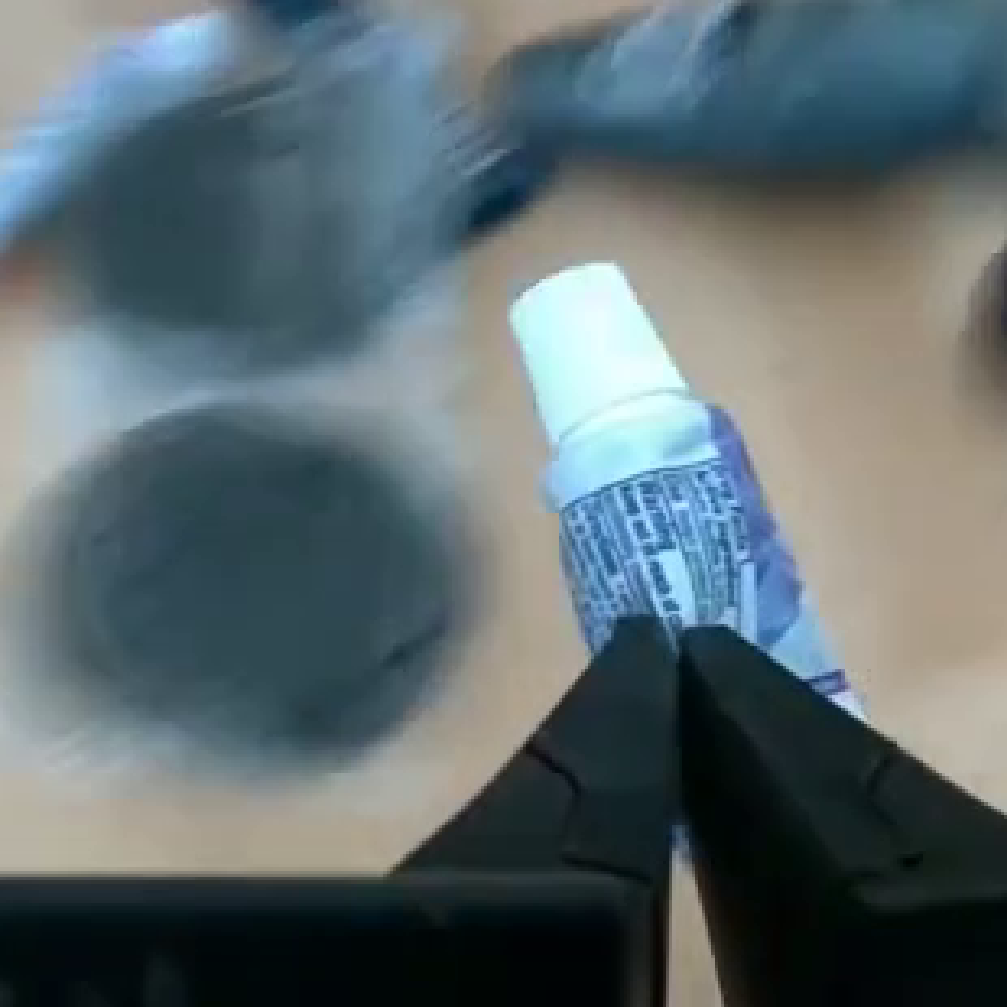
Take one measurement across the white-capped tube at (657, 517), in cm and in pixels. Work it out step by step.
Real size: about 2.4 cm
Opposite edges: (562, 560), (754, 474)
Size in the image = sqrt((754 - 562)^2 + (560 - 474)^2) = 210 px
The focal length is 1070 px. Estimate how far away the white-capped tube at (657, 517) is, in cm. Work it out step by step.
Depth = focal length * real size / size in the image = 1070 * 2.4 / 210 = 12.2 cm
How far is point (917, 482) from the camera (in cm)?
21.7
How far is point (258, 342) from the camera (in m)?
0.25
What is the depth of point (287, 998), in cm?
3.7
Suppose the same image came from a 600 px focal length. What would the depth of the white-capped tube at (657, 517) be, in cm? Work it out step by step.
Depth = focal length * real size / size in the image = 600 * 2.4 / 210 = 6.9 cm
